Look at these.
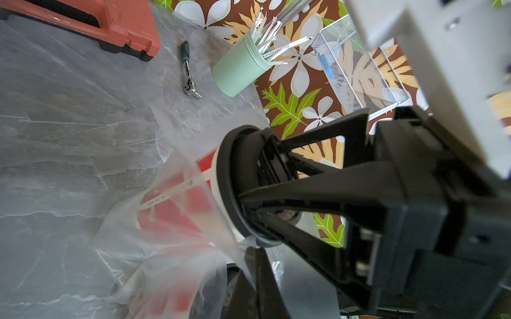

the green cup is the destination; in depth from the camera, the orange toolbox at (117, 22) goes farther
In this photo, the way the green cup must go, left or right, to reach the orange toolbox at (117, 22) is left.
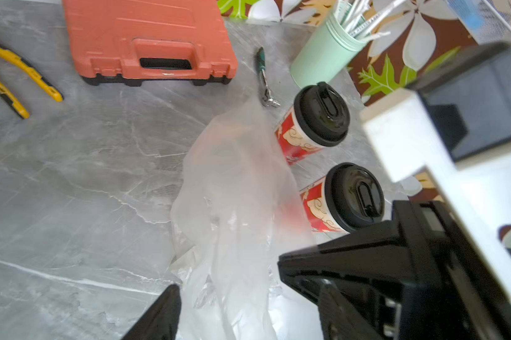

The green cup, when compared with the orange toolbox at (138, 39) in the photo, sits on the right.
